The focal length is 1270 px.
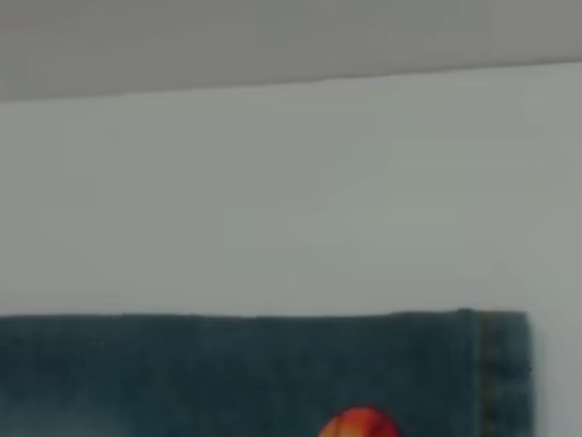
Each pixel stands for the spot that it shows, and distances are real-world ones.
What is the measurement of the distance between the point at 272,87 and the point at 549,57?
0.116 metres

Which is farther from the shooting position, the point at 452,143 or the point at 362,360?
the point at 452,143

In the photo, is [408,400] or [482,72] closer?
[408,400]

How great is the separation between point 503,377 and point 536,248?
2.60 inches

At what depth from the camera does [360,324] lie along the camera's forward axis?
0.399m

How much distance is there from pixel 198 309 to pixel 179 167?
8.7 centimetres

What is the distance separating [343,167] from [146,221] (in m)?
0.079

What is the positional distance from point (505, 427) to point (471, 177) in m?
0.121

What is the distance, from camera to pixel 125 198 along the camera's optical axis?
50.7cm

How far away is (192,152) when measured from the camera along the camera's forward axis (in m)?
0.513

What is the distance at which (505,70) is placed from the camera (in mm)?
479

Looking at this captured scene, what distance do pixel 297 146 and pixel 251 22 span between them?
0.051 m

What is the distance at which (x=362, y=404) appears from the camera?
37.8 cm

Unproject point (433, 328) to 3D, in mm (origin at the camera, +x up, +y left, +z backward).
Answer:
(-34, -44, -388)

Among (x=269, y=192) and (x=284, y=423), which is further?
(x=269, y=192)

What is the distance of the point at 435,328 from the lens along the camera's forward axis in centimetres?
38.8

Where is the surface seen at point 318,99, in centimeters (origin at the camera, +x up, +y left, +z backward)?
(4.7, -1.1, -50.7)

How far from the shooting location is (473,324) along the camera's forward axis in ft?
1.267

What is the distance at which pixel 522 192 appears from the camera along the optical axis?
442 mm

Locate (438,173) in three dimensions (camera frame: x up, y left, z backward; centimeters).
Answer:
(1.6, -5.4, -46.1)

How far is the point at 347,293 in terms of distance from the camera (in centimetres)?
43.1
